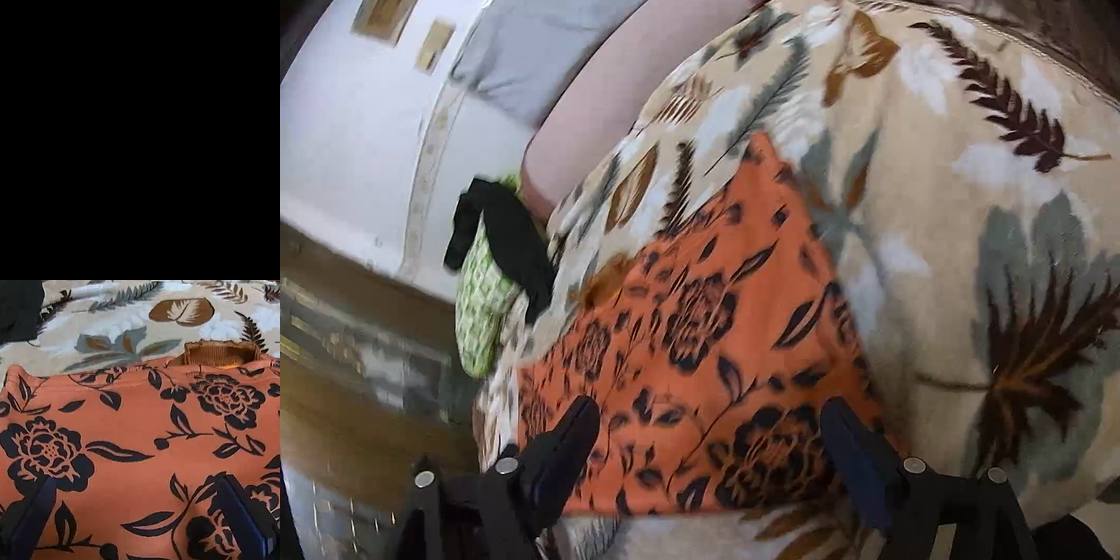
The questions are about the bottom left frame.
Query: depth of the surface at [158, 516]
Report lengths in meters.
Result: Looks like 0.139 meters.
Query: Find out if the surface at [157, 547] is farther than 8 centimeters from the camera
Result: Yes.
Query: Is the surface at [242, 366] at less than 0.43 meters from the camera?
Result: Yes.
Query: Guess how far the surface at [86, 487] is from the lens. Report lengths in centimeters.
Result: About 15.4 centimeters.
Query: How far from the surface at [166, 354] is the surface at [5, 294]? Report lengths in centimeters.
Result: It comes to 34.4 centimeters.
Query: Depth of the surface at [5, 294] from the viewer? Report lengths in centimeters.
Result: That's 36.5 centimeters.
